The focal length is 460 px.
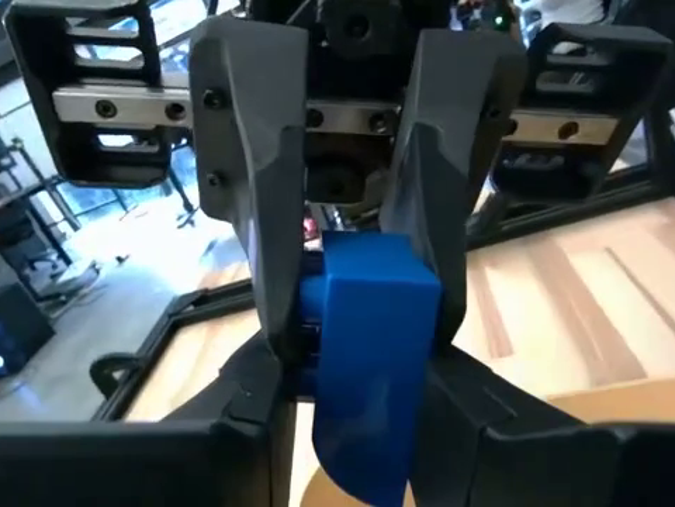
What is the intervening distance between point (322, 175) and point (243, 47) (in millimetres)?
57

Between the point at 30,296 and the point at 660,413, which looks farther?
the point at 30,296

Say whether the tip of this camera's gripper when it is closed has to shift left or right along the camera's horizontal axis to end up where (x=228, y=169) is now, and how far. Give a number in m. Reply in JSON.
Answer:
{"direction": "left", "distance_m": 0.034}

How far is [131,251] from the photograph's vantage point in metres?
4.37

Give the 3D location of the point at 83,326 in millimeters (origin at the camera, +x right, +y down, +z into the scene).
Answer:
(-1912, 545, 3273)

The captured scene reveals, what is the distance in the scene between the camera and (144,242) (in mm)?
4455

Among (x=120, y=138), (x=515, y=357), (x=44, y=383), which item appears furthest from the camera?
(x=44, y=383)

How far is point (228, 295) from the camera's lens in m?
0.77

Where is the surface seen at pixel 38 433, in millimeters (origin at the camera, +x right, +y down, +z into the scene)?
(-23, 14, 34)

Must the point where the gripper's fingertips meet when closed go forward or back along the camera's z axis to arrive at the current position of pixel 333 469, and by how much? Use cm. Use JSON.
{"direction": "back", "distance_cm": 2.2}

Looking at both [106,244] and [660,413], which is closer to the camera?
[660,413]

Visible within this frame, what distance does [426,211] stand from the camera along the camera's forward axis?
0.319 ft

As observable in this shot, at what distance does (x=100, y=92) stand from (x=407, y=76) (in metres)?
0.09

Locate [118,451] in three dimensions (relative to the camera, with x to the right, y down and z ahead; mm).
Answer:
(-17, 15, 34)

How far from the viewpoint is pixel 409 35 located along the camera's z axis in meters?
0.14

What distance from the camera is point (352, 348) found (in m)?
0.08

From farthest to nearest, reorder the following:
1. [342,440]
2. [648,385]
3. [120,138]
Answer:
[648,385], [120,138], [342,440]

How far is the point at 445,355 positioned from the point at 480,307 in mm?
469

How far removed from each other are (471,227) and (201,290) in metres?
0.47

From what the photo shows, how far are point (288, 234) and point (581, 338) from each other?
422 millimetres

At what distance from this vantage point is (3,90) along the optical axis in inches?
167.76

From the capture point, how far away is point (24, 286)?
3348mm

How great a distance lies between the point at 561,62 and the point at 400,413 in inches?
4.66

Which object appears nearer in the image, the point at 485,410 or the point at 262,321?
the point at 485,410

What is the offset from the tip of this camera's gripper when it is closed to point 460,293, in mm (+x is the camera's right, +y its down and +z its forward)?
(21, -12, -22)

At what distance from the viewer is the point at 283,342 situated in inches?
3.24

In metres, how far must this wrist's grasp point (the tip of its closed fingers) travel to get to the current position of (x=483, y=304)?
0.45
